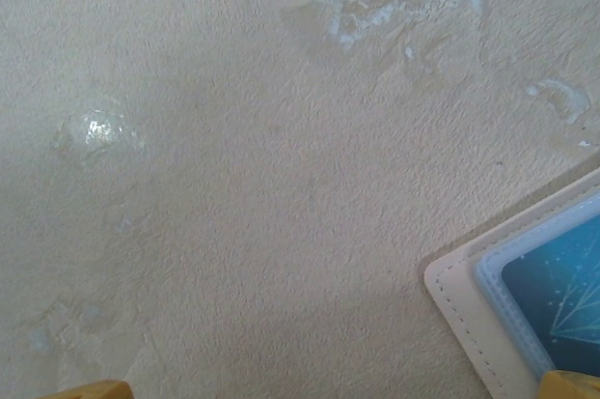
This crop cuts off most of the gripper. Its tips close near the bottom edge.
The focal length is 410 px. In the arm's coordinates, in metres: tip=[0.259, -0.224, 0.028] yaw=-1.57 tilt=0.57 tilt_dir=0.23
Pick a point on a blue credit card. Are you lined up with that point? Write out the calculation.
Blue credit card: pixel (584, 290)
Going straight down, the gripper lands at: (338, 380)
Error right in the image ≈ 0.058 m
Error up in the image ≈ 0.024 m
Image right, in the arm's axes = (cos(yaw), sin(yaw)) = (cos(-1.57), sin(-1.57)) = (0.001, -1.000)
Image up, in the arm's axes = (-sin(yaw), cos(yaw)) = (1.000, 0.001)
Move = error right × image right + error up × image up = 0.058 × (0.001, -1.000) + 0.024 × (1.000, 0.001) = (0.024, -0.058) m
Goal = tip + move = (0.259, -0.224) + (0.024, -0.058) = (0.283, -0.282) m
Distance to move = √(0.024² + (-0.058)²) = 0.063 m
Lined up (within 0.02 m)? 0.063 ≥ 0.02, so no
